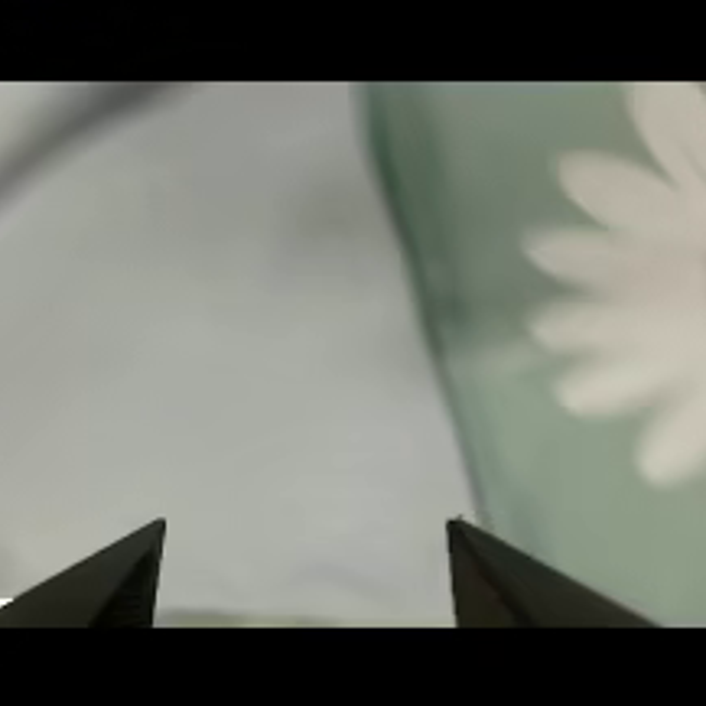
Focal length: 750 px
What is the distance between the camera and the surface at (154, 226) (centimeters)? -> 25.2
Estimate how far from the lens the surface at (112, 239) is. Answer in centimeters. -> 26.4
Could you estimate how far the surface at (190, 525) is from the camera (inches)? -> 12.0
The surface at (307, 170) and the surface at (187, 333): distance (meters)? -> 0.079
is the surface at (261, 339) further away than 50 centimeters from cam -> No
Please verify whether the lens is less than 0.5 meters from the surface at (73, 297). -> Yes
